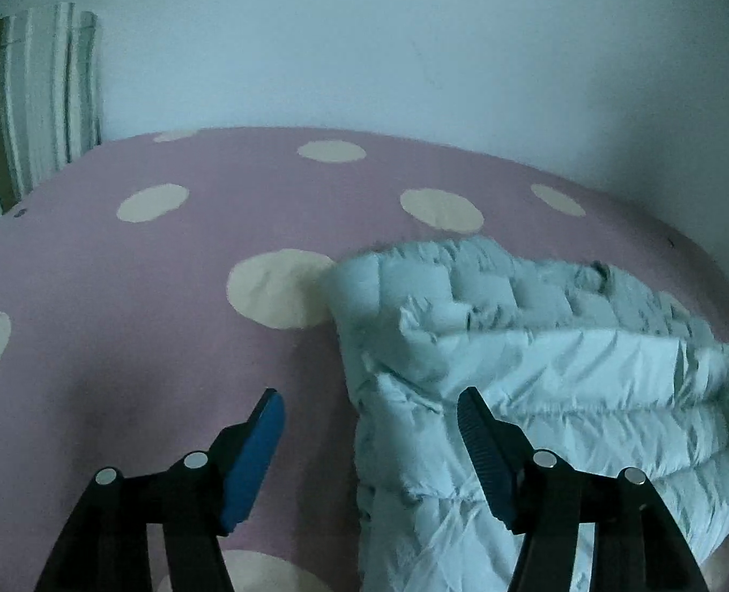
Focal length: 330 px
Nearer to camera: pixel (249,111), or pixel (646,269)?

Pixel (646,269)

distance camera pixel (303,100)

21.5 inches

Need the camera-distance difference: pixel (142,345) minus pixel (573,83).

-9.9 inches

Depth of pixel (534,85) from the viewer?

18.9 inches

